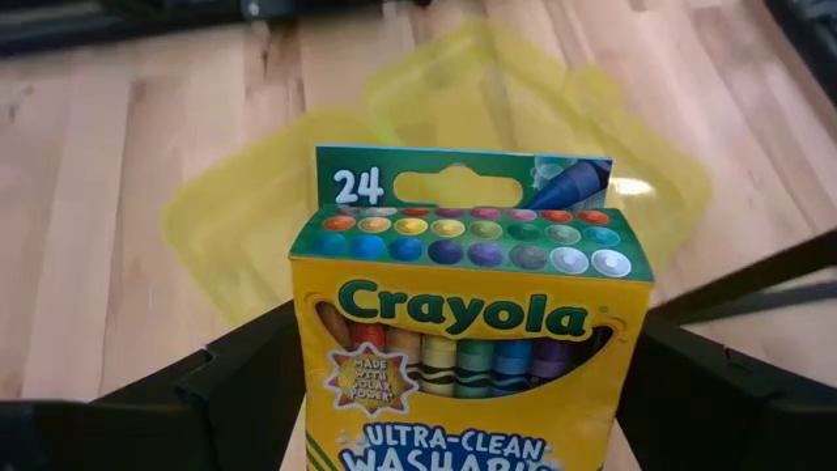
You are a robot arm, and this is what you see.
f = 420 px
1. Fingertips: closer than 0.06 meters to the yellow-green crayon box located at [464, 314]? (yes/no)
yes
